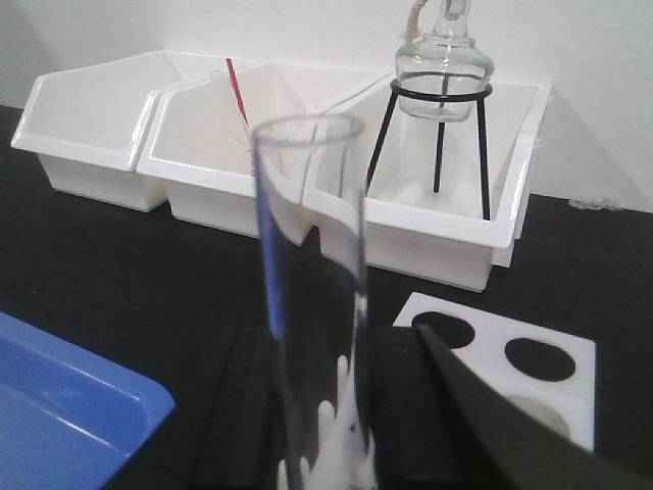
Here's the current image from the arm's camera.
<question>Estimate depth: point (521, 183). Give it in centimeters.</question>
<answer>It's roughly 33.7 centimeters from the lens.</answer>
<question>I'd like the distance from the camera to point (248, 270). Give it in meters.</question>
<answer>Approximately 0.407 meters.</answer>
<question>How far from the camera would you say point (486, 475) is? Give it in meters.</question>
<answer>Roughly 0.064 meters.</answer>
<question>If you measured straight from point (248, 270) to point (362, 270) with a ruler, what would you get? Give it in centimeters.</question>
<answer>Estimated: 31.5 centimeters.</answer>
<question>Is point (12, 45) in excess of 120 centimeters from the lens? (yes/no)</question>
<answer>No</answer>
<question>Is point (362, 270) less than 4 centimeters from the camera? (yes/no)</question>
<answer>No</answer>
